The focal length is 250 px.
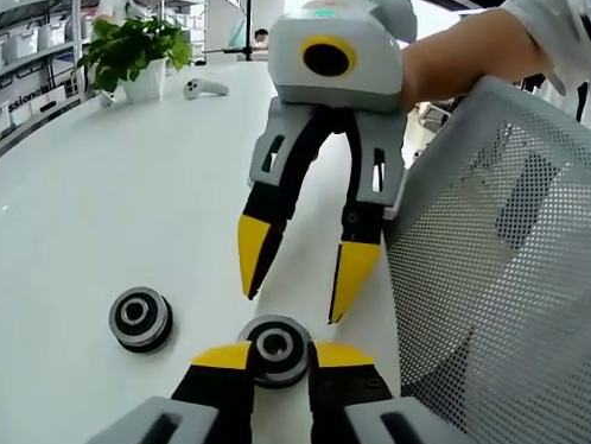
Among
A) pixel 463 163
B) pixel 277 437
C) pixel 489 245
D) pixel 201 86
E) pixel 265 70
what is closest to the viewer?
pixel 277 437

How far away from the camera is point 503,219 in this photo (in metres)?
0.141

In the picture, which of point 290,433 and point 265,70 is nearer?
point 290,433

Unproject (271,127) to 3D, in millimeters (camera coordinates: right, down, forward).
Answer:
(-16, -61, 155)

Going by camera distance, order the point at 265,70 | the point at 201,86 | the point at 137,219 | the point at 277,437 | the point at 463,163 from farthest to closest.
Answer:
1. the point at 265,70
2. the point at 201,86
3. the point at 137,219
4. the point at 463,163
5. the point at 277,437

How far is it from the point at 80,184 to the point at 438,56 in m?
0.462

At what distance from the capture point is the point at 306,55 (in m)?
0.104

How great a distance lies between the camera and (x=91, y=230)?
0.195 metres

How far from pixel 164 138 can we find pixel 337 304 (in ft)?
1.268

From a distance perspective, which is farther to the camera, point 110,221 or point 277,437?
point 110,221

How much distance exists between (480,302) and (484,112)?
16.6 centimetres

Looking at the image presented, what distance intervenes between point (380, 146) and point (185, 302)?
160 mm

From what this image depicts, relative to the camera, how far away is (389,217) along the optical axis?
135 mm

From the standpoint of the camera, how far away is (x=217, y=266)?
0.601 ft

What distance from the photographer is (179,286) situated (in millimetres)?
165

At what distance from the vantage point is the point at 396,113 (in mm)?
135

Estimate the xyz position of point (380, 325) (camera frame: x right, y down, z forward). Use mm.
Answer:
(59, 71, 156)

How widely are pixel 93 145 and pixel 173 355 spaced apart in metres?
0.461

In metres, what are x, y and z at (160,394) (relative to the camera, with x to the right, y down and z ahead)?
(-0.078, 0.099, 0.104)

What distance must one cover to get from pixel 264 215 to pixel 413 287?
0.452ft

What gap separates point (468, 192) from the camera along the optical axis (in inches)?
7.04

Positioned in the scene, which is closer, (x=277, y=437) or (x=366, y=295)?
(x=277, y=437)

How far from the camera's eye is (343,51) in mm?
98
